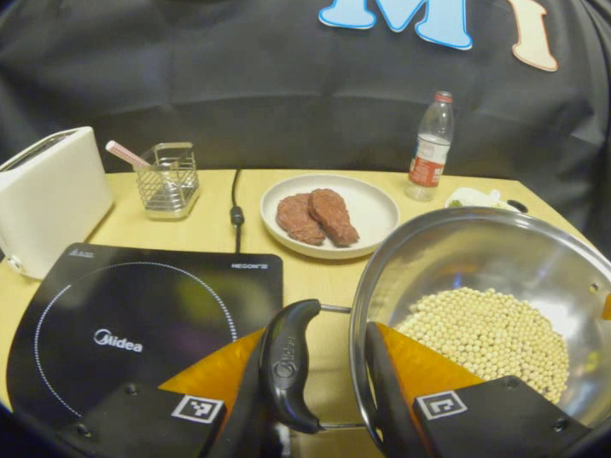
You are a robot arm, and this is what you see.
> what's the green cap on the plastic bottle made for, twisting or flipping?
the bottle's cap is red, not green
> what is distance between the point at [269, 283] and the point at [474, 286]
Use metres.
0.207 m
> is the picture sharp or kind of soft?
it's a bit soft and grainy, but the main objects are still easy to make out.
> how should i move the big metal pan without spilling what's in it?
grip the handle firmly and keep it level
> Taking depth into account, what's the distance between the point at [422, 346] and the point at [212, 223]? Use metres.
0.362 m
> Looking at this photo, what's the depth of the point at [394, 309]? Use metres.
0.207 m
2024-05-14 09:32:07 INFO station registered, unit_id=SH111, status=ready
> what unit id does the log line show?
SH111
> For this image, determine the depth of the point at [212, 223]. Use metres.
0.405 m
